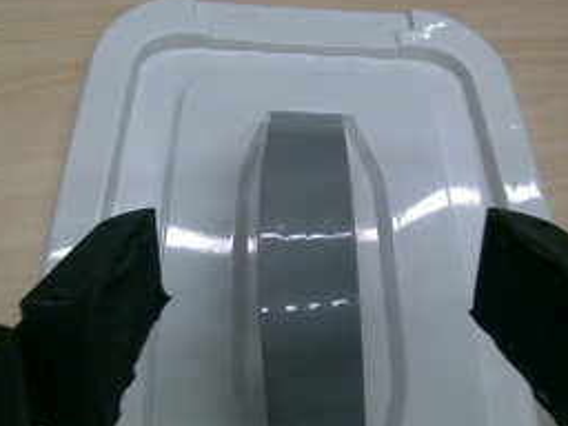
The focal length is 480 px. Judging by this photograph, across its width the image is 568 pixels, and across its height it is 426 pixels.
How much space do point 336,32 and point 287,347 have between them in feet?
0.470

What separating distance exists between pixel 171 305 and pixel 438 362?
0.087m

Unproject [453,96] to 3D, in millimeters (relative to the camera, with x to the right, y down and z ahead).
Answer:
(70, -48, 201)

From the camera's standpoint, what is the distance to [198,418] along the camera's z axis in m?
0.142

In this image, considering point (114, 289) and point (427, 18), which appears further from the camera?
point (427, 18)

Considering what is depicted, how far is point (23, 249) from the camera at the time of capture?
0.160 m

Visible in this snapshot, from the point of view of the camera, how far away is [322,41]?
20.3cm

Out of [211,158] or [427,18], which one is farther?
[427,18]

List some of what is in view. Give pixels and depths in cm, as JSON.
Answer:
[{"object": "raised grey handle strip", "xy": [309, 285], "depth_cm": 12.0}, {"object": "glossy white rectangular plastic lid", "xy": [298, 174], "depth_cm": 13.5}]

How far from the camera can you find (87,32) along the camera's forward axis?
7.92 inches

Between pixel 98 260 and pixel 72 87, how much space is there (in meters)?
0.136

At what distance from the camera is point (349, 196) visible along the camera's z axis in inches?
5.17

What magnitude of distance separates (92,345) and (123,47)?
153mm

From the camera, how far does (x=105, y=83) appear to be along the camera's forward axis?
0.184m

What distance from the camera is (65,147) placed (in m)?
0.177

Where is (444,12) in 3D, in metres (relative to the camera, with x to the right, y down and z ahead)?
(0.075, -0.094, 0.226)

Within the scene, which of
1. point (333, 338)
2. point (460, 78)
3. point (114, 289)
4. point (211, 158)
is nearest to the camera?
point (114, 289)

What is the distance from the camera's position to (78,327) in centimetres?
6.6
